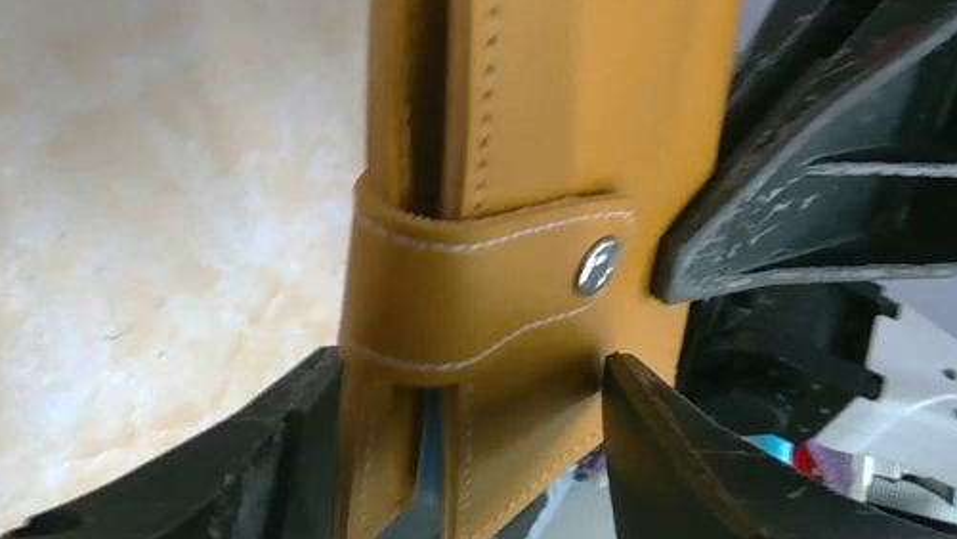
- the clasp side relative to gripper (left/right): Right.
